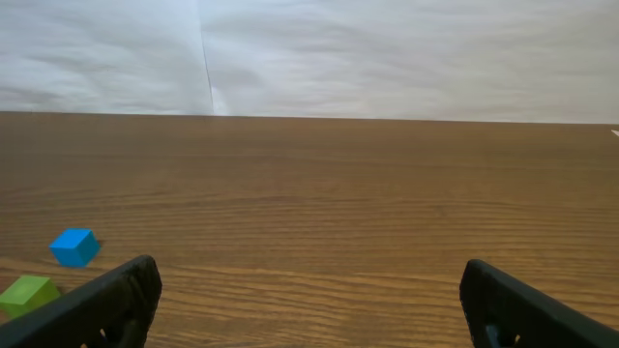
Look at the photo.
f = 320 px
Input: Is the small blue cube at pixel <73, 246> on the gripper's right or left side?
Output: Left.
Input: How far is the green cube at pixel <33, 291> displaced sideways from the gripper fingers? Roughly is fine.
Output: 23cm to the left.
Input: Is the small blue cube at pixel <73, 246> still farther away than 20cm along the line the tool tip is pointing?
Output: Nope.
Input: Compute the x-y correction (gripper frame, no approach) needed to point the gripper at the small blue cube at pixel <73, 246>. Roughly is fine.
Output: 23cm to the left; 13cm down.
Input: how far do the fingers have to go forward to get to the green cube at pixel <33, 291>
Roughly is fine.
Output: 11cm.
